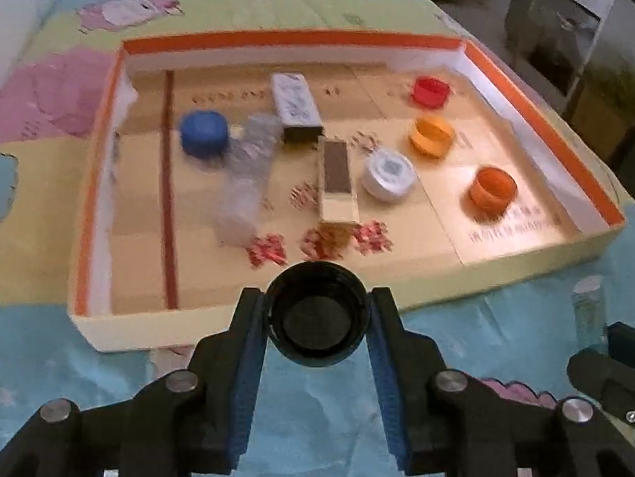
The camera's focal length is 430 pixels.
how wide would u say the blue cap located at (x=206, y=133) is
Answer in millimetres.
29 mm
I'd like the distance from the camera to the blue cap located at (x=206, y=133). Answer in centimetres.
23 cm
